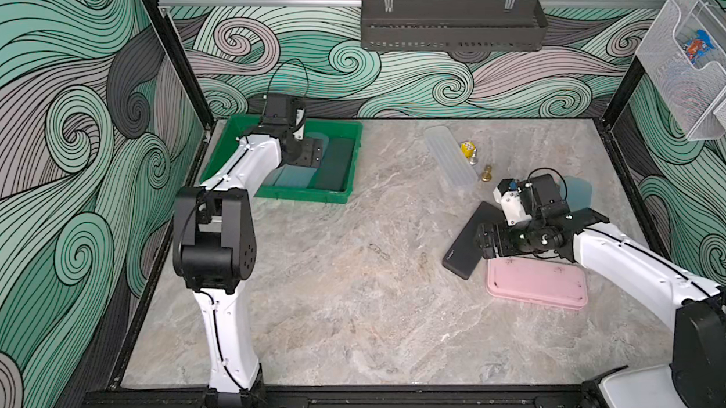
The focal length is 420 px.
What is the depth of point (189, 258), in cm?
55.2
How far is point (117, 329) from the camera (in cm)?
86.7
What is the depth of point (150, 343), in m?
0.84
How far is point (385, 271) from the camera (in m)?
0.94
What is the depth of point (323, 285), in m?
0.92
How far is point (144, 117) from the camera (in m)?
0.96
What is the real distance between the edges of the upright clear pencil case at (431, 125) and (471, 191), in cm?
23.1
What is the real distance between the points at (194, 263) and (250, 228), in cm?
8.1
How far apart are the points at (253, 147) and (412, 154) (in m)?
0.55
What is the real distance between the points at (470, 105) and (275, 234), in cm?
66.2
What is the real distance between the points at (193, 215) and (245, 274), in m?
0.10
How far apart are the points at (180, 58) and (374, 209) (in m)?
0.63
